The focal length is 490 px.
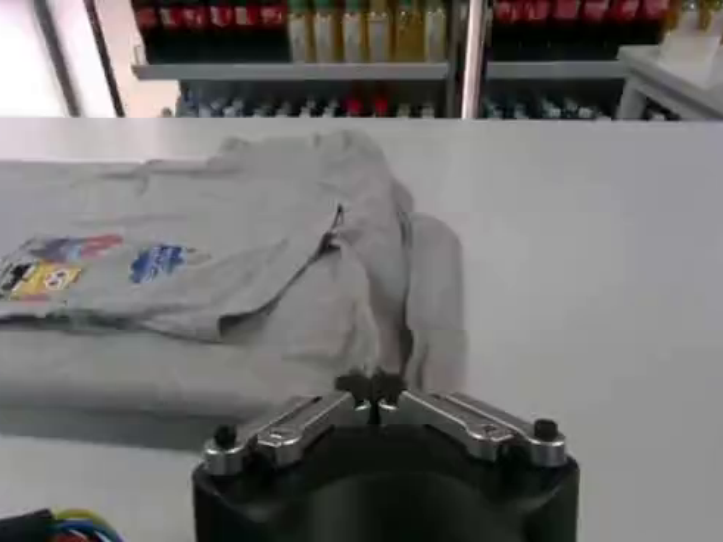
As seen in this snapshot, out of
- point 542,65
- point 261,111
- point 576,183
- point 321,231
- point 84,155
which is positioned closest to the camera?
point 321,231

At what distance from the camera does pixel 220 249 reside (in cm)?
36.8

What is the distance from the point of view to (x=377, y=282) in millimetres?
315

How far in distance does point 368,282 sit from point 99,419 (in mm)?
168

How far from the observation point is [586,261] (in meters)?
0.359

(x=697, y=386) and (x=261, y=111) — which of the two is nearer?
(x=697, y=386)

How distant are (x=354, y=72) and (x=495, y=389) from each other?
1234 millimetres

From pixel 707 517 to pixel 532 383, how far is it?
9.0cm

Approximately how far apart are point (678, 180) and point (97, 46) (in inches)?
54.68

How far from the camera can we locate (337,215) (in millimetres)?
394

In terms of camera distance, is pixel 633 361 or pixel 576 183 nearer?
pixel 633 361

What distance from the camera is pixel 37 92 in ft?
6.874

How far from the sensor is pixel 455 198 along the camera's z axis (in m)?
0.456

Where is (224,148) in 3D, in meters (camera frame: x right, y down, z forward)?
(-0.161, -0.144, 0.573)

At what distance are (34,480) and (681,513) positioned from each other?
0.918 feet

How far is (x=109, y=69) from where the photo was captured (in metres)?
1.323

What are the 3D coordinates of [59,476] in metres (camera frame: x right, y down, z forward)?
(-0.138, 0.094, 0.217)

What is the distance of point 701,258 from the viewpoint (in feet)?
1.178

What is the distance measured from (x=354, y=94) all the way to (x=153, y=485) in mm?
1437

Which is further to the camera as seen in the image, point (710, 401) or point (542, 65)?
point (542, 65)

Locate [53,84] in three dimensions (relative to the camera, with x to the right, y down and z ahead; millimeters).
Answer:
(-1310, -791, 2061)

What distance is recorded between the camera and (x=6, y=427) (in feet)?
0.795

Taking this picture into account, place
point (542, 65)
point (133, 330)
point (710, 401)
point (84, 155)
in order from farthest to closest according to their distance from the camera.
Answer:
point (542, 65)
point (84, 155)
point (133, 330)
point (710, 401)
